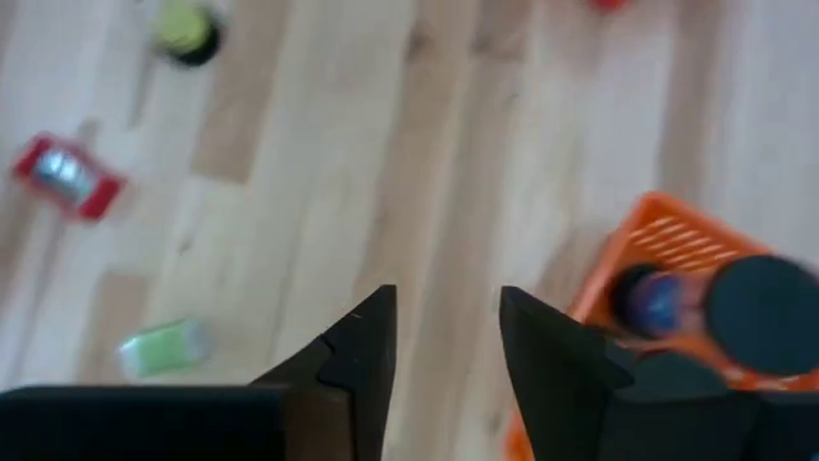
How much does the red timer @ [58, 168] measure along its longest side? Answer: 6.7 cm
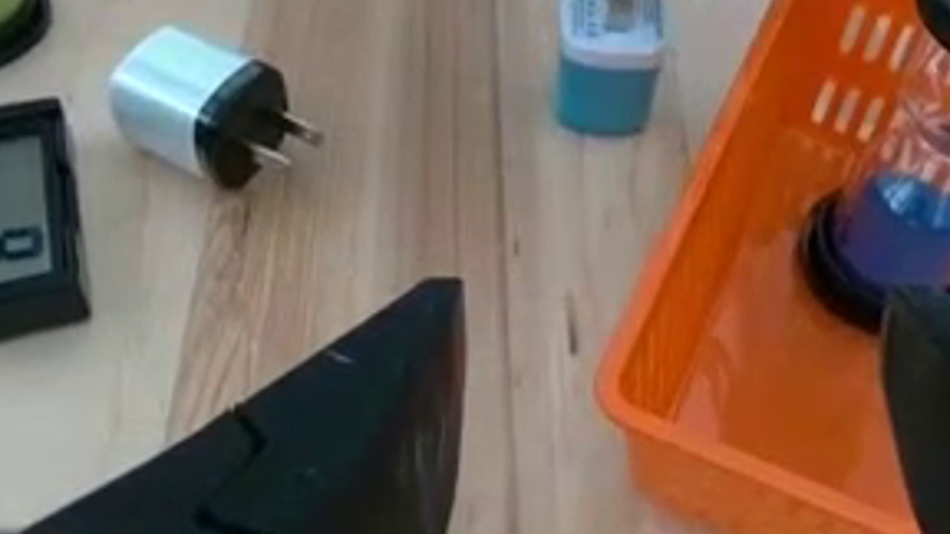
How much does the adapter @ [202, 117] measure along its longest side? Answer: 4.5 cm
